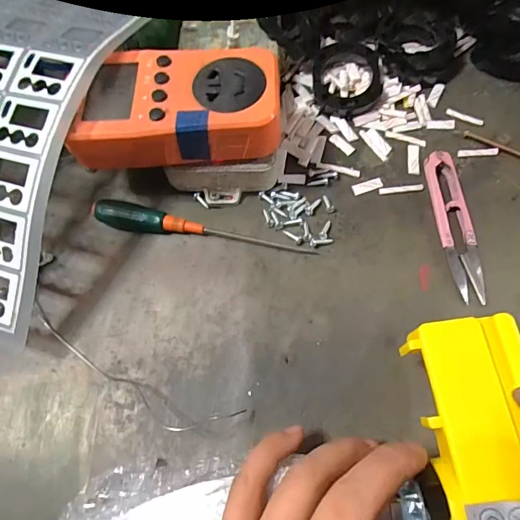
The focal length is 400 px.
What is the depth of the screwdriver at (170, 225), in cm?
26.1
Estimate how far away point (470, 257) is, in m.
0.251
